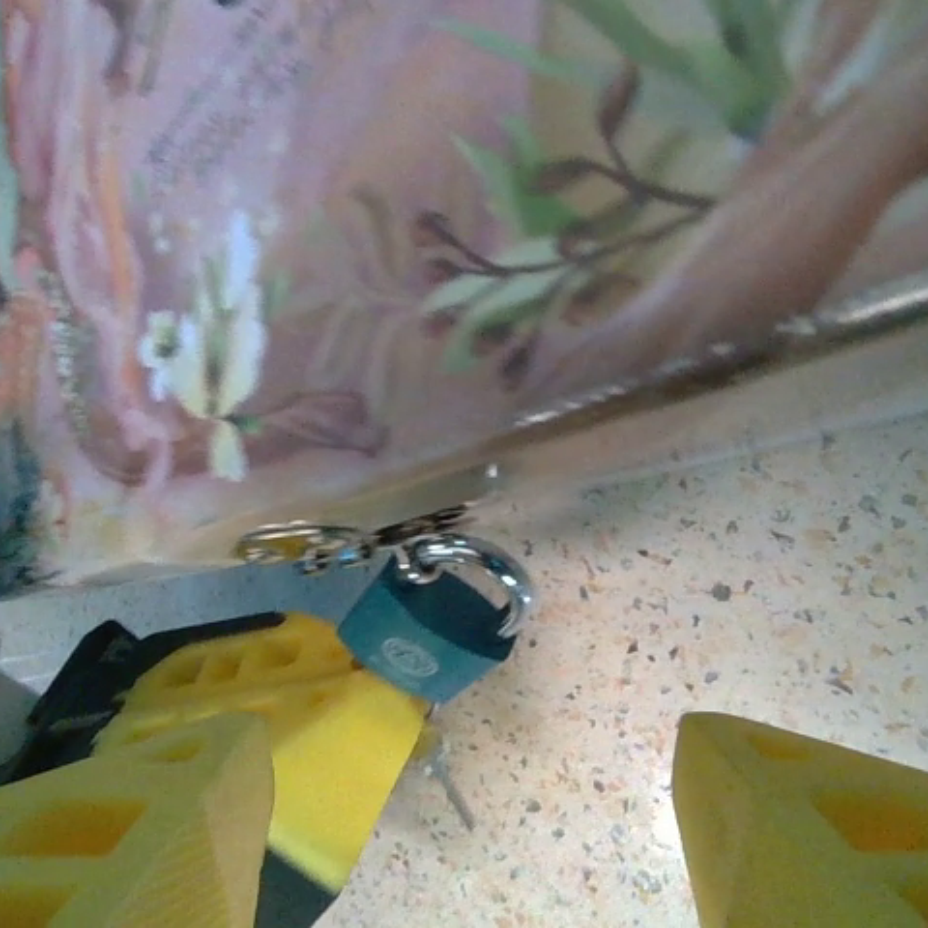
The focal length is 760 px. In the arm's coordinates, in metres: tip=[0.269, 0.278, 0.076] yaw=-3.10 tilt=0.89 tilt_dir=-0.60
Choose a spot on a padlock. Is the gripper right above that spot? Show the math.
Padlock: pixel (422, 627)
Going straight down, the gripper lands at: (722, 663)
Gap right in the picture ≈ -0.029 m
Gap up in the picture ≈ 0.010 m
Picture right, in the arm's axes = (cos(yaw), sin(yaw)) = (cos(-3.10), sin(-3.10)) = (-0.999, -0.042)
Picture up, in the arm's axes = (-sin(yaw), cos(yaw)) = (0.042, -0.999)
Move = gap right × picture right + gap up × picture up = -0.029 × (-0.999, -0.042) + 0.010 × (0.042, -0.999) = (0.029, -0.009) m
Goal = tip + move = (0.269, 0.278) + (0.029, -0.009) = (0.298, 0.269) m
Length of the move = √(0.029² + (-0.009)²) = 0.030 m
Lined up (within 0.02 m)? 0.030 ≥ 0.02, so no
